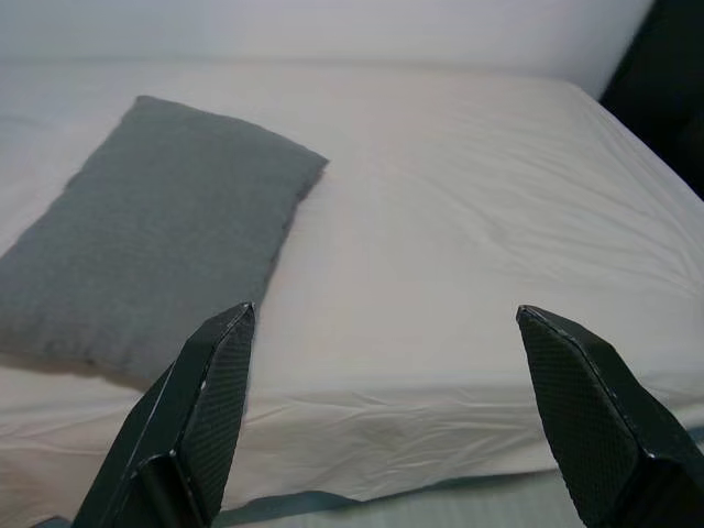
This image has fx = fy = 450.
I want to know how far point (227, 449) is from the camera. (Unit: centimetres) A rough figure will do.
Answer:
9
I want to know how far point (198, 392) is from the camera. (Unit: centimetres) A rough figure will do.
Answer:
8
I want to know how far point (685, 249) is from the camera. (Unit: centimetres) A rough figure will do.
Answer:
71
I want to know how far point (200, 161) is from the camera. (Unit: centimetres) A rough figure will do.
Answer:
53
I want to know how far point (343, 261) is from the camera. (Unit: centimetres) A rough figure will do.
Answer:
57
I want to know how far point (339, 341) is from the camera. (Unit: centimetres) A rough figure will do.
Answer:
49
